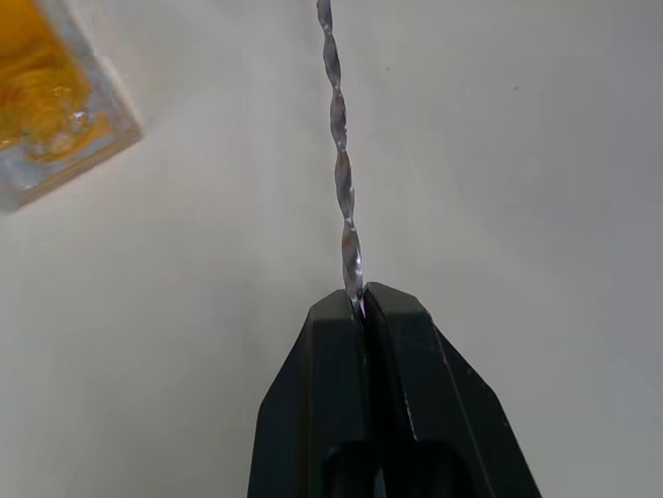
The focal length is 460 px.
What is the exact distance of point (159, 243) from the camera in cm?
14.9

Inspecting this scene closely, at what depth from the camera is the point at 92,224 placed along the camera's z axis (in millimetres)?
156

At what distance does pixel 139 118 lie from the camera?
177mm

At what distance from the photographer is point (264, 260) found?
0.140 metres

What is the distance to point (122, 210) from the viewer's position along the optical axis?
0.157 metres

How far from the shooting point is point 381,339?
0.075 metres

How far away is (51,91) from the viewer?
0.467ft

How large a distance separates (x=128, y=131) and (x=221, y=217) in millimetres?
53

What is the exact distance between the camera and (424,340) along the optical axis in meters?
0.071

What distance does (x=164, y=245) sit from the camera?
0.485 feet

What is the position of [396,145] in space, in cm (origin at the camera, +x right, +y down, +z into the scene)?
(2.2, -3.5, 15.8)

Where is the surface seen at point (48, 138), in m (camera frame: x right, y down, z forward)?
(-0.095, -0.037, 0.149)

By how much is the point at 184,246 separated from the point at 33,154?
6.1 cm

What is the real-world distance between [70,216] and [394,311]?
13.3cm

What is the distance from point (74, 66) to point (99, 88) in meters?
0.012

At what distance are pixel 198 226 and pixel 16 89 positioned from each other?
6.7 cm

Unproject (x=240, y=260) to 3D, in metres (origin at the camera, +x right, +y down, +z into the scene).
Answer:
(-0.028, 0.003, 0.141)

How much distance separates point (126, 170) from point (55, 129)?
0.026 metres
